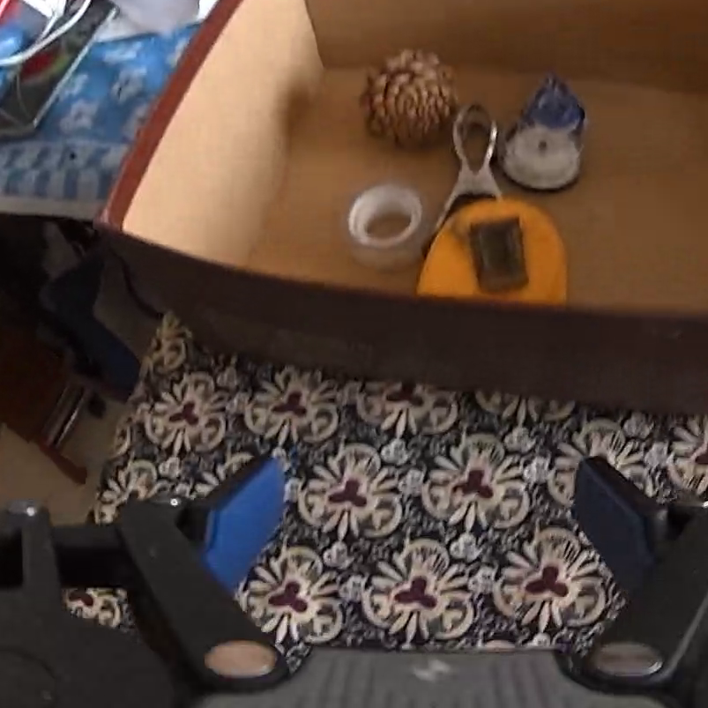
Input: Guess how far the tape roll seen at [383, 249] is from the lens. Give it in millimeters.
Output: 305 mm.
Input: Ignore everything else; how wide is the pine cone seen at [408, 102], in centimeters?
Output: 4.8 cm.
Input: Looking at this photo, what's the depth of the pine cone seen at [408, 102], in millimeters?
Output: 319 mm.
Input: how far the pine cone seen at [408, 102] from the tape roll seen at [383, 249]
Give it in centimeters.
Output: 7.8 cm.
